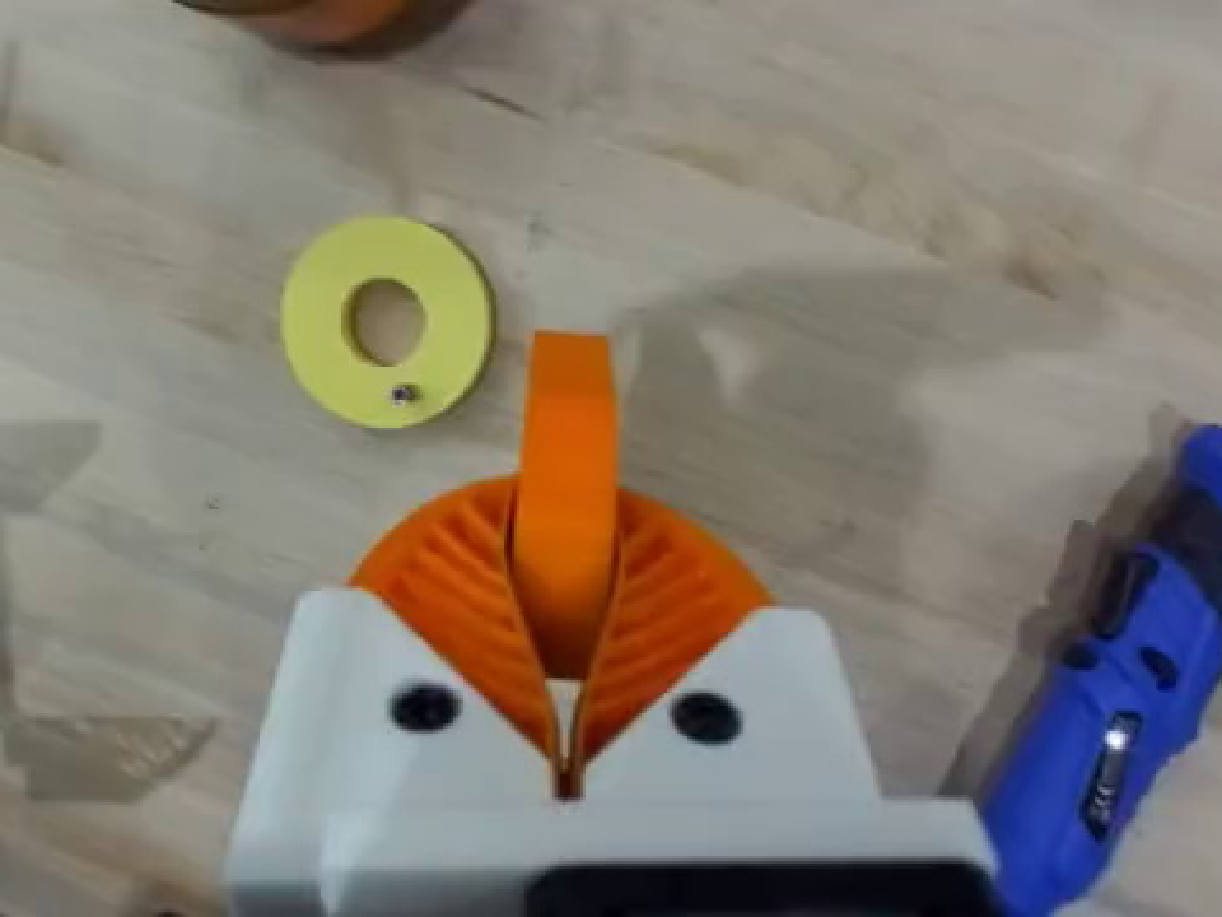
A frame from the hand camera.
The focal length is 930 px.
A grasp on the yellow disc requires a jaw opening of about 9 centimetres.
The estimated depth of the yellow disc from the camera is 39 centimetres.
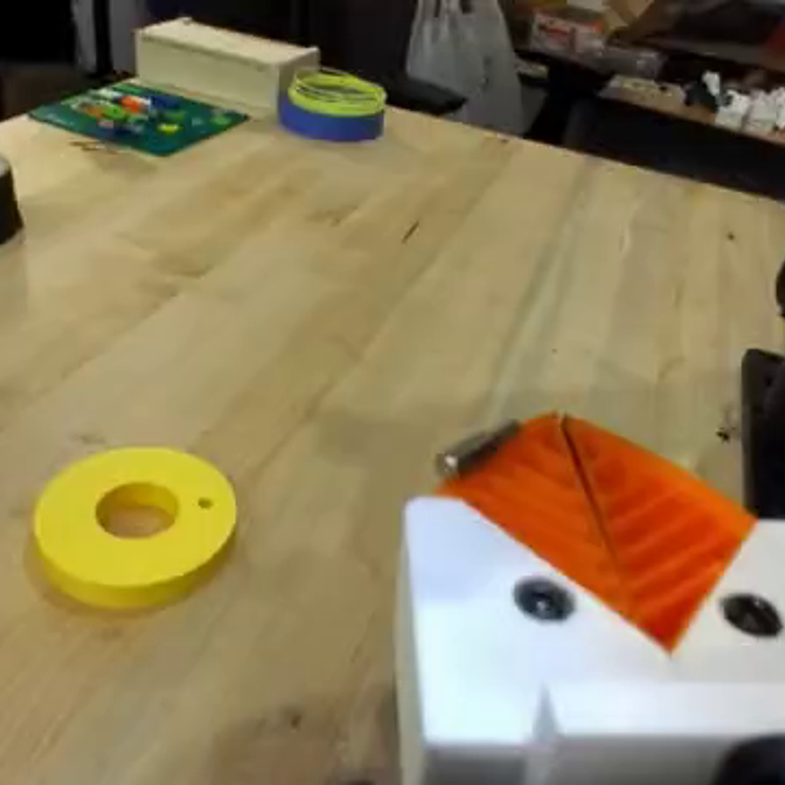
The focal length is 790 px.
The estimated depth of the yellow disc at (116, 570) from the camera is 33 centimetres.
